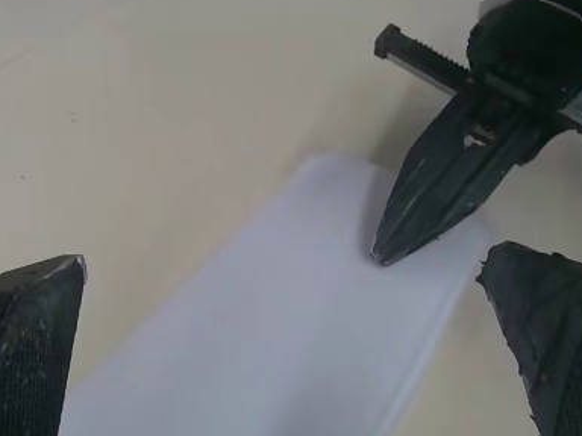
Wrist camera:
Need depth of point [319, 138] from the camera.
around 327 mm
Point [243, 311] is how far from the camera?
around 237 mm
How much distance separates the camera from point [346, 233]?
around 280 mm
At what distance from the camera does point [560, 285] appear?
around 85 mm
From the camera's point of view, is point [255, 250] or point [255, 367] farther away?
point [255, 250]
